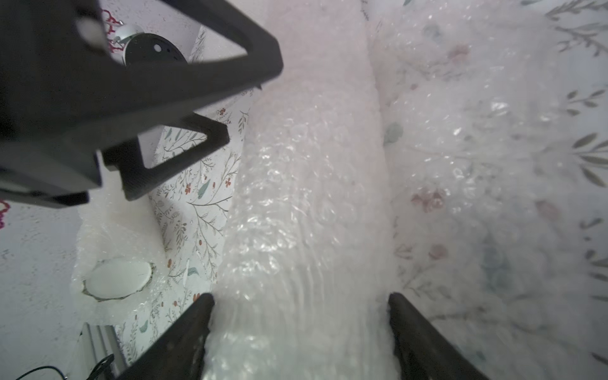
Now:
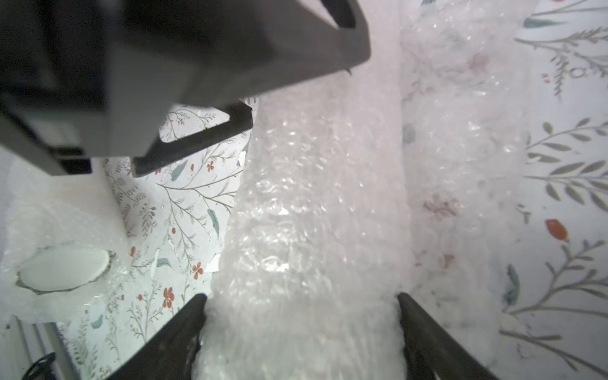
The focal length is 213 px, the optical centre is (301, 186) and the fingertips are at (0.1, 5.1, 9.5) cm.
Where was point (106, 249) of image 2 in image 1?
[147, 261]
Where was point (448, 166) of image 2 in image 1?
[435, 158]
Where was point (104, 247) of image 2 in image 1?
[146, 259]
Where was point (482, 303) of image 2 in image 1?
[475, 294]
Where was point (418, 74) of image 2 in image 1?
[402, 73]
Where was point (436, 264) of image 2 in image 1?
[426, 257]
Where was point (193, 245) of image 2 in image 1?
[215, 254]
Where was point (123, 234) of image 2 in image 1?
[161, 248]
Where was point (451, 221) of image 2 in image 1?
[440, 212]
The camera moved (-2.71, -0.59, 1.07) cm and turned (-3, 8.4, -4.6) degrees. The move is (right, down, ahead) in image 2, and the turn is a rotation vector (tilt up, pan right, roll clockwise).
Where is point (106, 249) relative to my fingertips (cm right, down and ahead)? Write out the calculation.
Match in image 1: (147, 261)
Lens distortion: small, but non-square pixels can throw off triangulation
Depth by eye ≈ 22.4 cm
Right of the camera ≈ -20.7 cm
Down from the camera ≈ 6.2 cm
Offset = (right, down, depth) - fingertips = (-20.7, 6.2, 22.4) - (0.1, 5.1, 9.5) = (-20.8, 1.1, 12.9) cm
Is that point where the fingertips would close? no
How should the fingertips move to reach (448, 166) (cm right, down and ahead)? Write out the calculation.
Match in image 1: (435, 158)
Lens distortion: small
With the camera's turn undone = (435, 158) rotated by (3, -8.4, 4.6) degrees = (398, 158)
Shift in x = 398 - 448 = -50 px
Pixels from centre = 398 - 301 = 97 px
Depth = (focal length * move right - pixels from centre * move ahead) / shift = (213 * (-2.71) - 97 * 1.07) / (-50) = (-577.23 - 103.79) / (-50) = -681.02 / (-50) = 13.6 cm
Right of the camera = (x - centre x) * depth / focal length = (448 - 301) * 13.6 / 213 = 9.4 cm
Down from the camera = (y - centre y) * depth / focal length = (166 - 186) * 13.6 / 213 = -1.3 cm
Offset = (right, down, depth) - fingertips = (9.4, -1.3, 13.6) - (0.1, 5.1, 9.5) = (9.3, -6.4, 4.1) cm
Is that point where the fingertips would close? no
